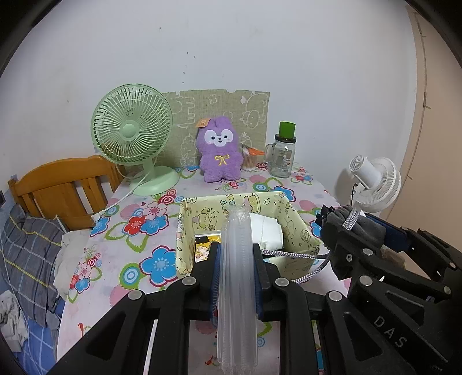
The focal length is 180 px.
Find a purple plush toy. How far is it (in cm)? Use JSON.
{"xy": [220, 148], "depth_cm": 52.0}
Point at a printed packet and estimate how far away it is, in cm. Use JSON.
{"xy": [202, 245], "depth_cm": 30.8}
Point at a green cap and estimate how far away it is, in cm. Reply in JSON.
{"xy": [287, 129], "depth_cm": 50.3}
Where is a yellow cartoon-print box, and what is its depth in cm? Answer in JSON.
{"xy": [300, 228], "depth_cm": 26.5}
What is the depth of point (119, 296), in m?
0.233
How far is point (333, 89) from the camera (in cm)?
54.4
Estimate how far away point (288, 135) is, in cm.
51.2
